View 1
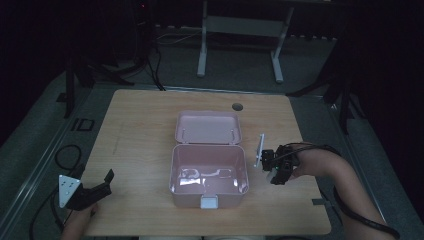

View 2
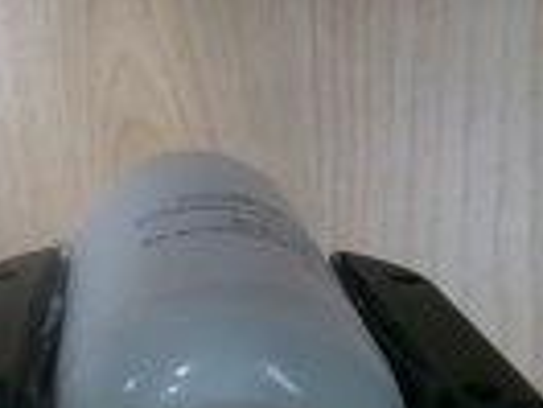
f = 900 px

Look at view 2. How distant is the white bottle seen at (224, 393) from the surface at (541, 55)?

about 186 millimeters

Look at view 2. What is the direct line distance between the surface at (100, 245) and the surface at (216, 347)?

about 27 millimeters

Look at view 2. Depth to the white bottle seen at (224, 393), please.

about 74 millimeters

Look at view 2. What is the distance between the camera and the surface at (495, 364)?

about 86 millimeters

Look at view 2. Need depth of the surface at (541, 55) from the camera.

about 239 millimeters

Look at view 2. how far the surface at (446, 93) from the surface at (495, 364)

about 158 millimeters

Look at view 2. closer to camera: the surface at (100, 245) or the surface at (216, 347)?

the surface at (216, 347)

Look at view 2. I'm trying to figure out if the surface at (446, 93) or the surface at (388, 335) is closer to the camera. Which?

the surface at (388, 335)

